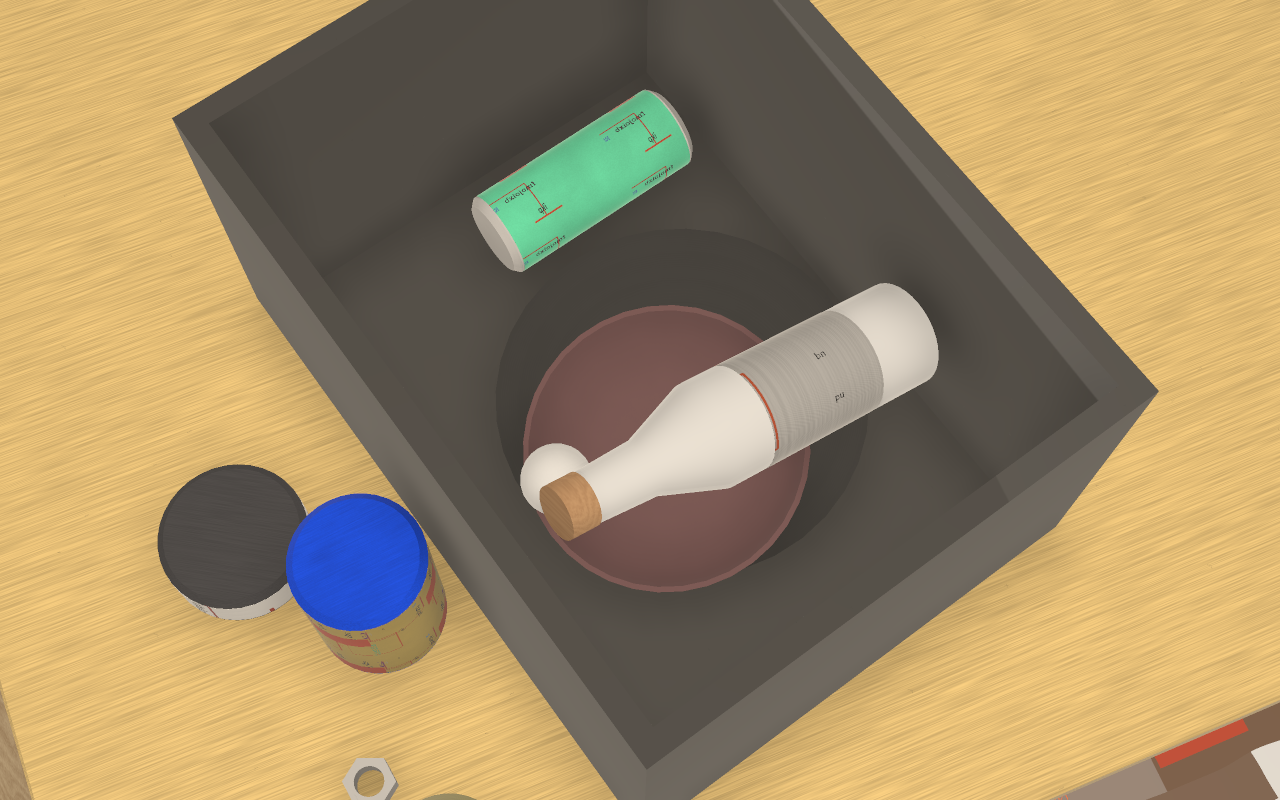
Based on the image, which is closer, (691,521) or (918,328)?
(918,328)

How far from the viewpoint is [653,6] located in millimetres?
1077

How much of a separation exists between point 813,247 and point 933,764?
0.313 metres

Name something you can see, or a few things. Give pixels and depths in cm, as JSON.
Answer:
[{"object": "can", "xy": [582, 180], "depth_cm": 107.1}]

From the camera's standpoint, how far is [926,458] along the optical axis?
1.063 m

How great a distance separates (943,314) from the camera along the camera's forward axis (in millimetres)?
975

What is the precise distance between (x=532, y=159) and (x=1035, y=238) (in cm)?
31.9

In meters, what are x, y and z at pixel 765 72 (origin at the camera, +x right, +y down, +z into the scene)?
(0.069, -0.181, 0.990)

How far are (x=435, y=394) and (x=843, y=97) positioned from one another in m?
0.314

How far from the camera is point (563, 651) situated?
31.50 inches

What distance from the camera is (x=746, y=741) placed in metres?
0.936

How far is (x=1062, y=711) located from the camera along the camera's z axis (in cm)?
101.3

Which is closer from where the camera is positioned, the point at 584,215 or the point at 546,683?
the point at 546,683

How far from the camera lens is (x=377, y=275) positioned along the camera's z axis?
1.104 meters

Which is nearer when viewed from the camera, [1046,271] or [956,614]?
[1046,271]

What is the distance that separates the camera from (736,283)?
1089mm

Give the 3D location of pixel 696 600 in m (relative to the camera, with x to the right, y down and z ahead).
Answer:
(0.032, 0.115, 1.032)

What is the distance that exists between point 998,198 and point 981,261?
24.5 cm
